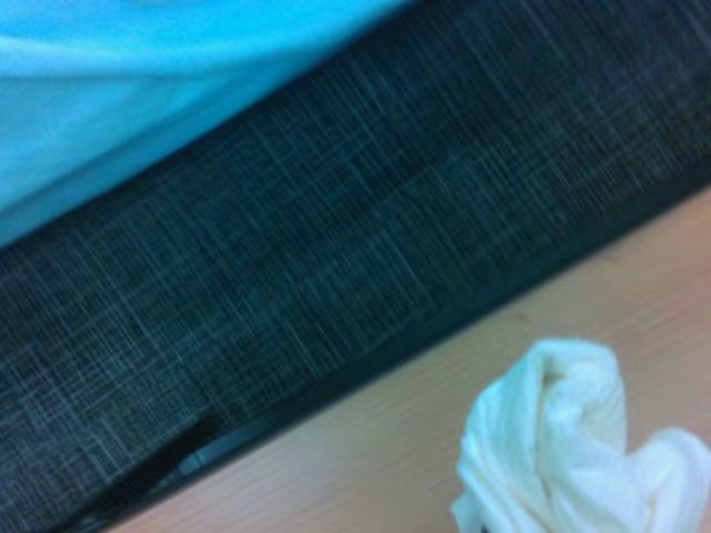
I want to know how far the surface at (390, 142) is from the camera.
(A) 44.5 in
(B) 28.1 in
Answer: B
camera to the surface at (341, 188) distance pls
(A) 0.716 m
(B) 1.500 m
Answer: A
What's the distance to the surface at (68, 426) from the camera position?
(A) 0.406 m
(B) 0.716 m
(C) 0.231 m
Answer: B
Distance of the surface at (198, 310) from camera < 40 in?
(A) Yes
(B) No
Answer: A
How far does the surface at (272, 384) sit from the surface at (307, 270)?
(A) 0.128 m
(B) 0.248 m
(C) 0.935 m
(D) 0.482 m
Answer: A
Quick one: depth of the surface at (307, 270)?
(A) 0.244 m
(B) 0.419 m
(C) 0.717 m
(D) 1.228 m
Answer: C
